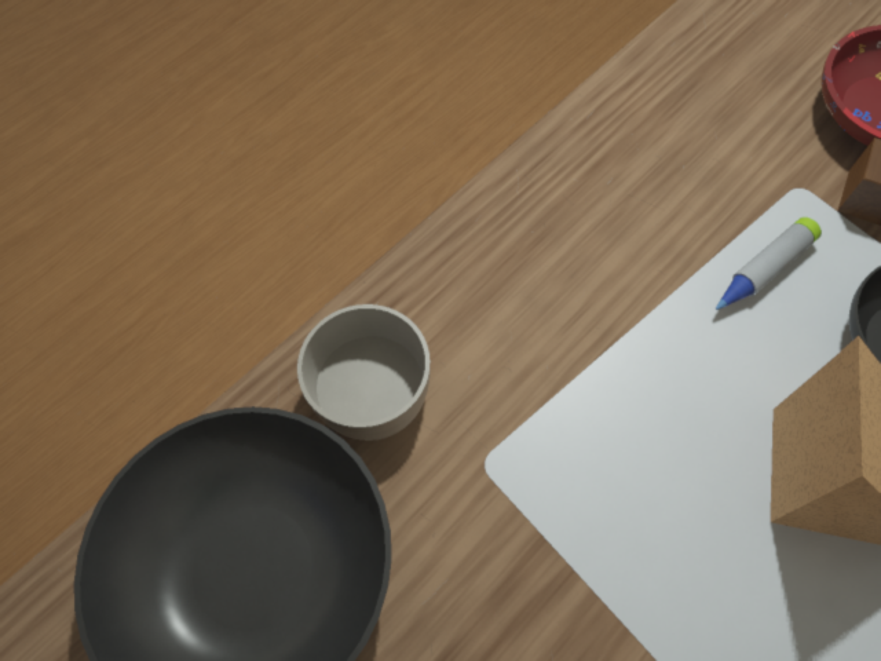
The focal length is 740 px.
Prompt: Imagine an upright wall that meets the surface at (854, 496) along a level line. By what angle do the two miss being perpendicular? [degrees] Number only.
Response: 90

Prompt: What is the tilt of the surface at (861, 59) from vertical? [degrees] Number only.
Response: 48

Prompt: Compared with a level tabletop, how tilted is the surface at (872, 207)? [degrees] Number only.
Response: 90

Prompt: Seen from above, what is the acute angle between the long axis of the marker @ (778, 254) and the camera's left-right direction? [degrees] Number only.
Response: 40

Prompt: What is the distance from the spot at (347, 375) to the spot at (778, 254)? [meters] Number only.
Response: 0.267

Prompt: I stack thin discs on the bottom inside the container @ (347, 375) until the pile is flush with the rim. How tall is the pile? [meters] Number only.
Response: 0.032

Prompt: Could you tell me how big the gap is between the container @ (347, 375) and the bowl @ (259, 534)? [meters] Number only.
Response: 0.004

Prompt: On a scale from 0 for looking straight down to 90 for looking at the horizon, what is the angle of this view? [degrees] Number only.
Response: 25

